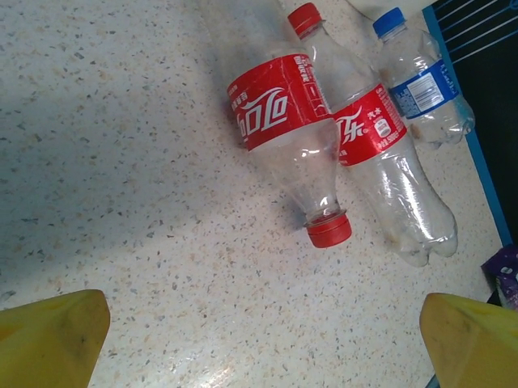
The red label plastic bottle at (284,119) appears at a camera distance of 19 cm.
